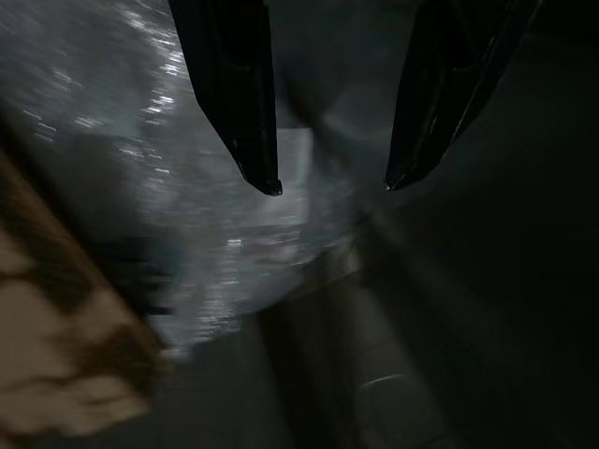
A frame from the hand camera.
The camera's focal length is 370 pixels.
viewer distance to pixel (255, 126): 8.3 cm
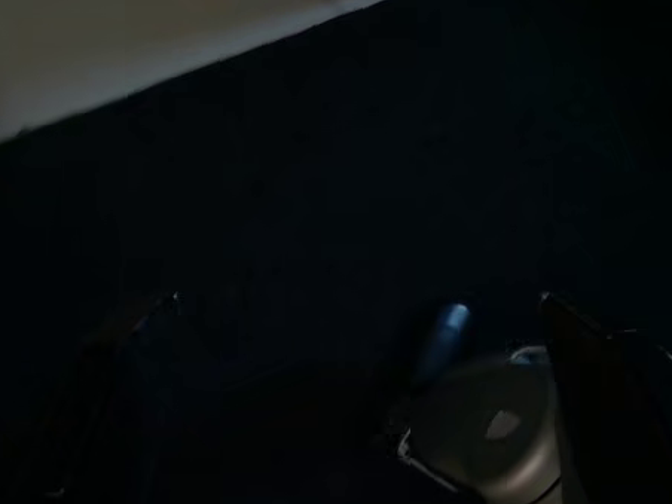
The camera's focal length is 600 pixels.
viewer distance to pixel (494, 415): 32.1 cm
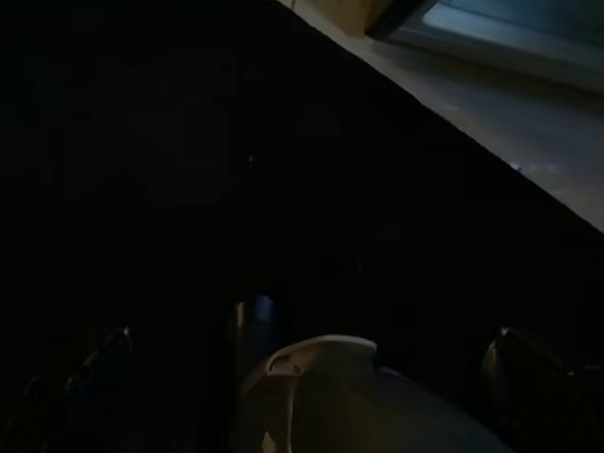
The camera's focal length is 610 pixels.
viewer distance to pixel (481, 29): 61.9 cm
